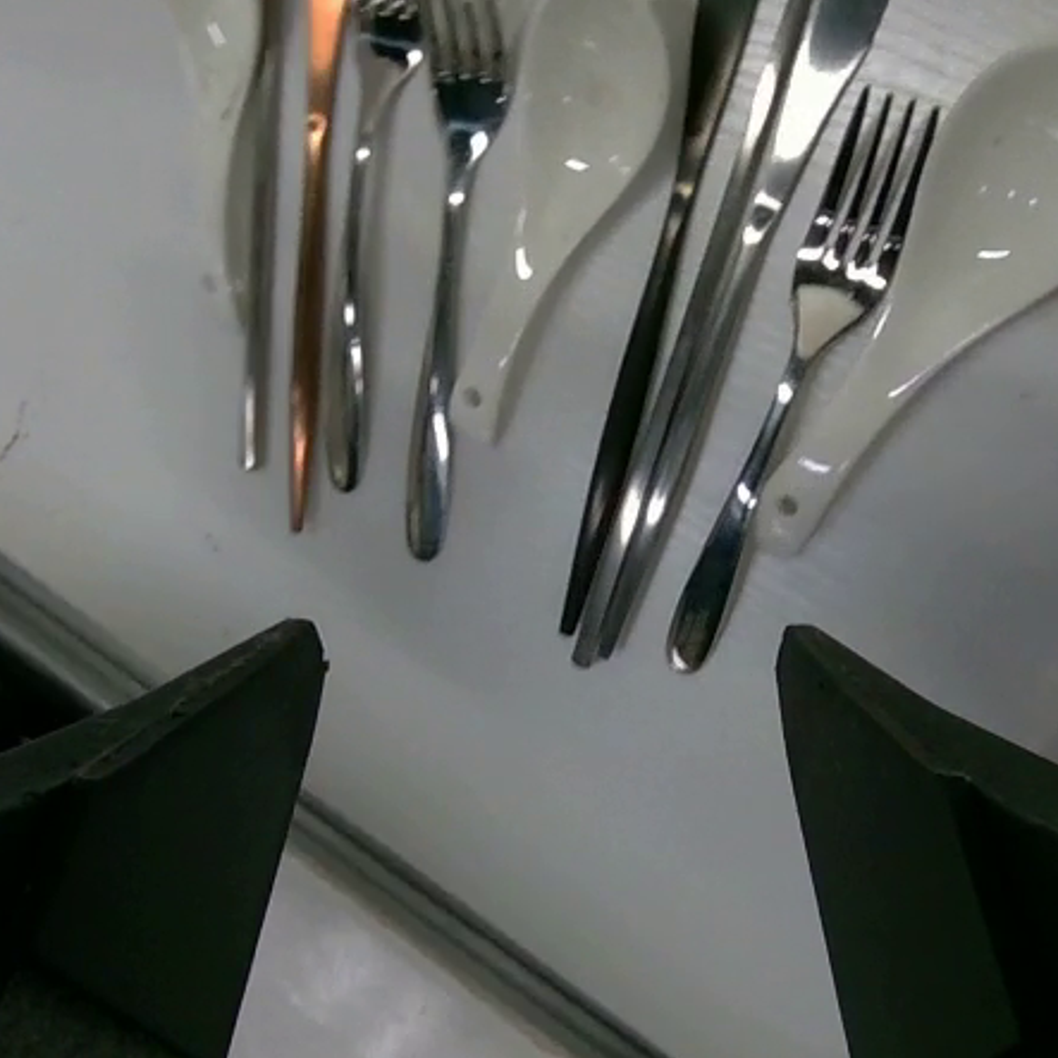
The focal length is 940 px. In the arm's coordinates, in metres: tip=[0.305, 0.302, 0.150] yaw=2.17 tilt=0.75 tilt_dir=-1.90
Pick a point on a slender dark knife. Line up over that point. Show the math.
Slender dark knife: at (722, 25)
Where the gripper would land: (785, 480)
Error right in the picture ≈ -0.021 m
Error up in the picture ≈ 0.111 m
Picture right, in the arm's axes = (cos(yaw), sin(yaw)) = (cos(2.17), sin(2.17)) = (-0.564, 0.826)
Picture up, in the arm's axes = (-sin(yaw), cos(yaw)) = (-0.826, -0.564)
Move = error right × picture right + error up × picture up = -0.021 × (-0.564, 0.826) + 0.111 × (-0.826, -0.564) = (-0.080, -0.080) m
New position = tip + move = (0.305, 0.302) + (-0.080, -0.080) = (0.225, 0.222) m
Length of the move = √((-0.080)² + (-0.080)²) = 0.113 m
Lined up before the move (within 0.02 m)? 0.113 ≥ 0.02, so no
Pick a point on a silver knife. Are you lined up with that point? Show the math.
Silver knife: at (834, 13)
Where the gripper would land: (785, 480)
Error right in the picture ≈ 0.006 m
Error up in the picture ≈ 0.111 m
Picture right, in the arm's axes = (cos(yaw), sin(yaw)) = (cos(2.17), sin(2.17)) = (-0.564, 0.826)
Picture up, in the arm's axes = (-sin(yaw), cos(yaw)) = (-0.826, -0.564)
Move = error right × picture right + error up × picture up = 0.006 × (-0.564, 0.826) + 0.111 × (-0.826, -0.564) = (-0.095, -0.058) m
New position = tip + move = (0.305, 0.302) + (-0.095, -0.058) = (0.210, 0.244) m
Length of the move = √((-0.095)² + (-0.058)²) = 0.111 m
Lined up (within 0.02 m)? 0.111 ≥ 0.02, so no
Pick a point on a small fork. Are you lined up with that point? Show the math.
Small fork: at (844, 263)
Where the gripper would land: (785, 480)
Error right in the picture ≈ 0.011 m
Error up in the picture ≈ 0.055 m
Picture right, in the arm's axes = (cos(yaw), sin(yaw)) = (cos(2.17), sin(2.17)) = (-0.564, 0.826)
Picture up, in the arm's axes = (-sin(yaw), cos(yaw)) = (-0.826, -0.564)
Move = error right × picture right + error up × picture up = 0.011 × (-0.564, 0.826) + 0.055 × (-0.826, -0.564) = (-0.052, -0.022) m
New position = tip + move = (0.305, 0.302) + (-0.052, -0.022) = (0.253, 0.280) m
Length of the move = √((-0.052)² + (-0.022)²) = 0.056 m
Lined up (within 0.02 m)? 0.056 ≥ 0.02, so no
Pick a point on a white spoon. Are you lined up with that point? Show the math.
White spoon: at (1042, 175)
Where the gripper would land: (785, 480)
Error right in the picture ≈ 0.054 m
Error up in the picture ≈ 0.074 m
Picture right, in the arm's axes = (cos(yaw), sin(yaw)) = (cos(2.17), sin(2.17)) = (-0.564, 0.826)
Picture up, in the arm's axes = (-sin(yaw), cos(yaw)) = (-0.826, -0.564)
Move = error right × picture right + error up × picture up = 0.054 × (-0.564, 0.826) + 0.074 × (-0.826, -0.564) = (-0.092, 0.003) m
New position = tip + move = (0.305, 0.302) + (-0.092, 0.003) = (0.213, 0.305) m
Length of the move = √((-0.092)² + 0.003²) = 0.092 m
Lined up (within 0.02 m)? 0.092 ≥ 0.02, so no
